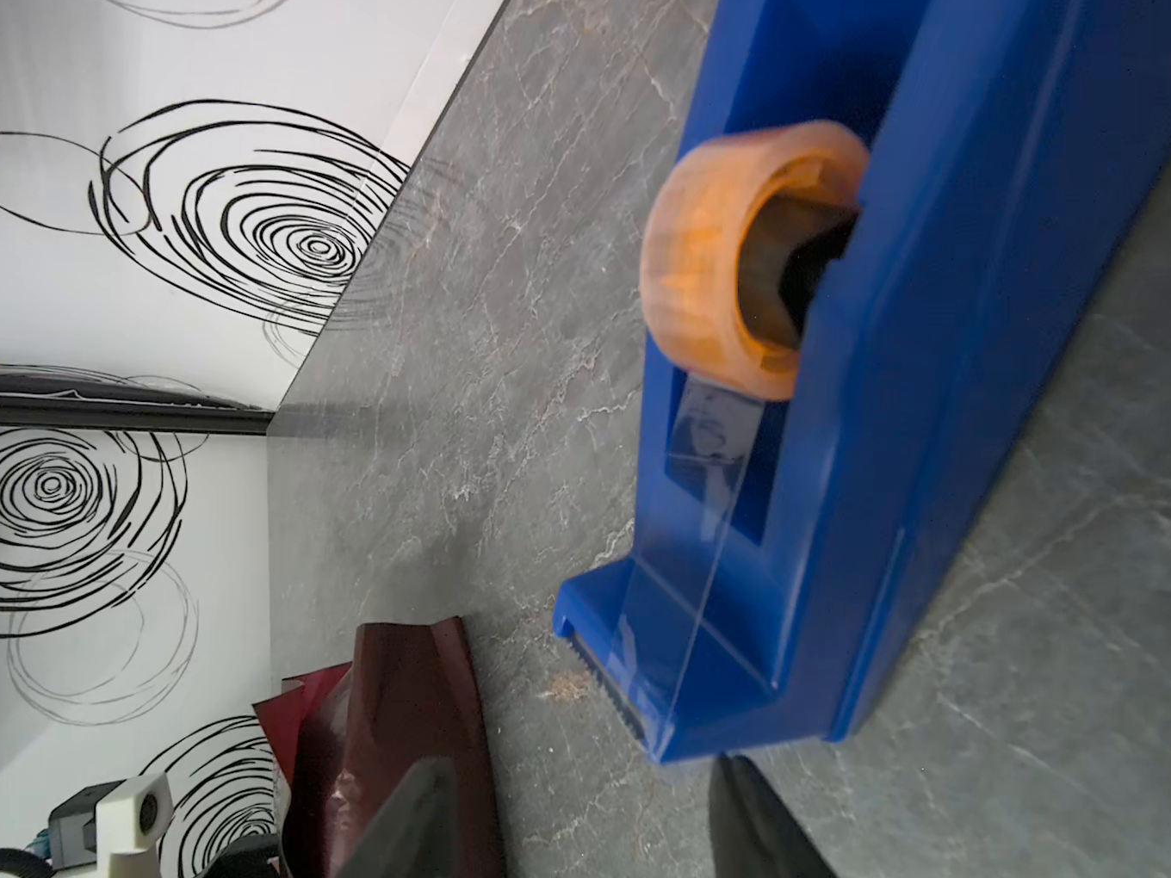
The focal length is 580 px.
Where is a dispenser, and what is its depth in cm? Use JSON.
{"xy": [934, 390], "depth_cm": 9.8}
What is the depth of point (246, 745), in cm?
79.7
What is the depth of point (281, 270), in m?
0.589
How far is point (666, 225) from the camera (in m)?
0.102
